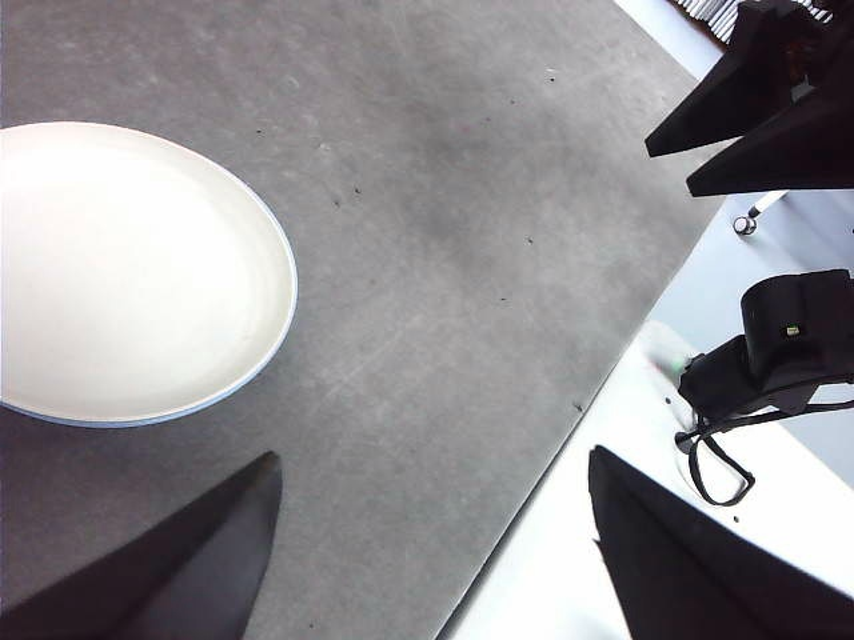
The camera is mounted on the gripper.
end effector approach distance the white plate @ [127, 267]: 24 centimeters
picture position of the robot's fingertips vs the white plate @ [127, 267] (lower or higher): lower
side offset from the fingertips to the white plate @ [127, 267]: left by 18 centimeters
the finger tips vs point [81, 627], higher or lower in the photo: higher
